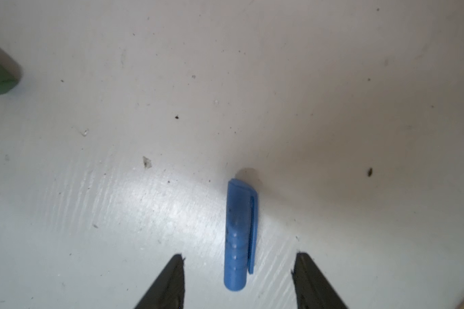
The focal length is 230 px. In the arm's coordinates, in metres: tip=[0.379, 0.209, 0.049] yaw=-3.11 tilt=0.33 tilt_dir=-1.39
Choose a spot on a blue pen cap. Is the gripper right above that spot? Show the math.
Blue pen cap: at (242, 194)
Where the gripper would land: (239, 235)
Gap right in the image ≈ 0.002 m
Gap up in the image ≈ 0.018 m
Image right, in the arm's axes = (cos(yaw), sin(yaw)) = (cos(-3.11), sin(-3.11)) = (-1.000, -0.032)
Image up, in the arm's axes = (-sin(yaw), cos(yaw)) = (0.032, -1.000)
Move = gap right · image right + gap up · image up = 0.002 · (-1.000, -0.032) + 0.018 · (0.032, -1.000) = (-0.001, -0.018) m
New position = tip + move = (0.379, 0.209) + (-0.001, -0.018) = (0.378, 0.191) m
Length of the move = √((-0.001)² + (-0.018)²) = 0.018 m
Lined up (within 0.02 m)? 0.018 < 0.02, so yes
